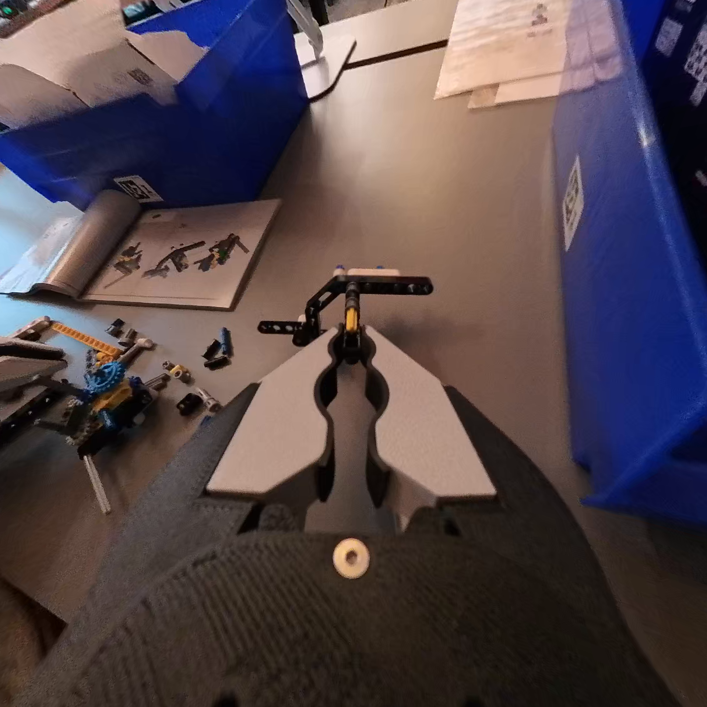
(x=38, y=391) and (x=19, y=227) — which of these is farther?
(x=19, y=227)

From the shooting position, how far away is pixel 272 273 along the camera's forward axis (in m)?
0.245

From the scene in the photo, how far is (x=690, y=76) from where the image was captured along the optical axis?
0.471ft

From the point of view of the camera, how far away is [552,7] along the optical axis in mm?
316

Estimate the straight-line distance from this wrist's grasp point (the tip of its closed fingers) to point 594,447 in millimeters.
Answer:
109

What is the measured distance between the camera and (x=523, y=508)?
0.061 metres

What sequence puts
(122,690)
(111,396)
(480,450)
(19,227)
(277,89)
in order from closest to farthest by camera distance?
(122,690), (480,450), (111,396), (277,89), (19,227)

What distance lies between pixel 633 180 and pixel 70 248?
42.4cm

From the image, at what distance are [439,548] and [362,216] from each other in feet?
0.806

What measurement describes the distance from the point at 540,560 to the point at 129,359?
0.941ft

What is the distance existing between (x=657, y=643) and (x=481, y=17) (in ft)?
1.811

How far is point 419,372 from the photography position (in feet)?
0.330

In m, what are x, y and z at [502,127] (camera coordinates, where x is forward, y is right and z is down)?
(0.251, 0.126, -0.191)

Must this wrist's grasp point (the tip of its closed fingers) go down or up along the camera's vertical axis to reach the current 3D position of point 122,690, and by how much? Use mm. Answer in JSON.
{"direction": "down", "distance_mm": 57}

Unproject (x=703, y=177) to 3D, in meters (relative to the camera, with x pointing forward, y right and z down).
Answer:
(0.128, 0.152, -0.076)

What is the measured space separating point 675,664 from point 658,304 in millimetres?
127

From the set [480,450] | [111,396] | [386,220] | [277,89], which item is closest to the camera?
[480,450]

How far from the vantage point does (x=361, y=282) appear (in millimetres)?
158

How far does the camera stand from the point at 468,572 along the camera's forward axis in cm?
4.8

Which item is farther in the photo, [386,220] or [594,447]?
[386,220]

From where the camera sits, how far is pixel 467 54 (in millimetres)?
319

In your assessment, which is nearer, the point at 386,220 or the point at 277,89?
the point at 386,220

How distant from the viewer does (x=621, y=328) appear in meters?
0.085

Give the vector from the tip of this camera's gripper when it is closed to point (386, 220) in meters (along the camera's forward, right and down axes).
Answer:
(0.085, 0.026, -0.092)

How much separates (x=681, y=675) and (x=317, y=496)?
14.0cm

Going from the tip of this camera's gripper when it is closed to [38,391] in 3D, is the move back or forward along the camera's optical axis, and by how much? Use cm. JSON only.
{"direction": "forward", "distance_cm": 10.2}

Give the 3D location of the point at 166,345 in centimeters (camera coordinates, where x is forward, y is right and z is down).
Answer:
(24.0, -15.1, -0.6)
